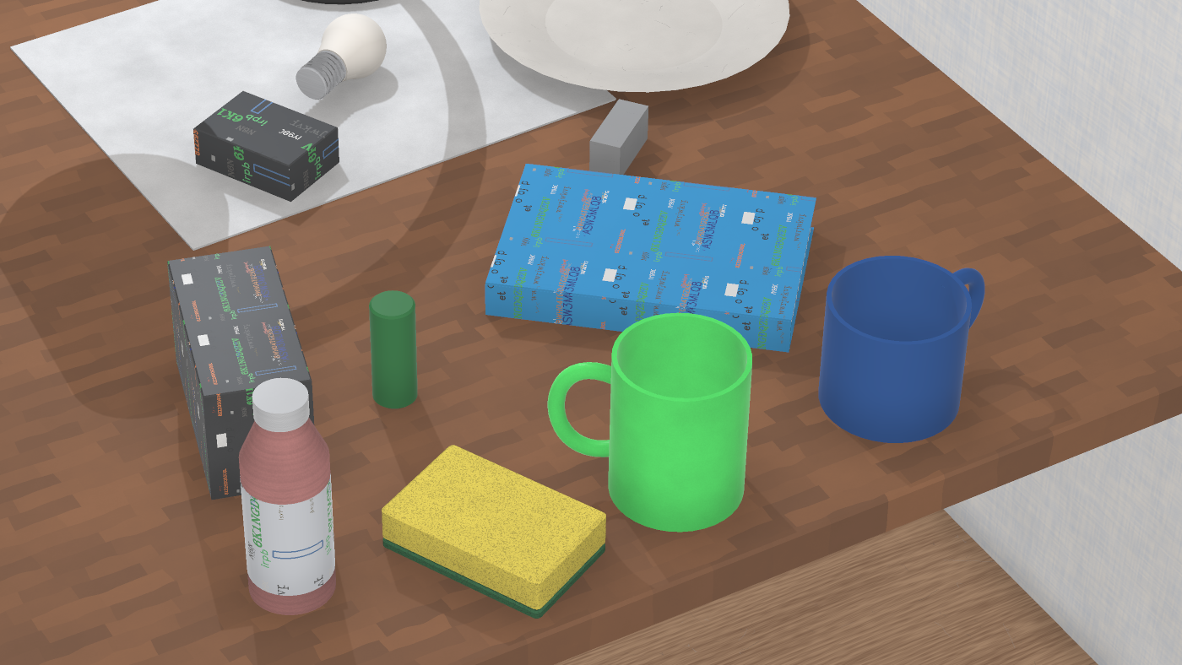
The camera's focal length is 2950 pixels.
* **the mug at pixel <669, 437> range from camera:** 5.5 feet
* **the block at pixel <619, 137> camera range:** 6.5 feet
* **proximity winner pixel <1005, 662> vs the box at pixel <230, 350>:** The box at pixel <230, 350>
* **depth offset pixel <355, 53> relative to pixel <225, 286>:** 0.9 feet
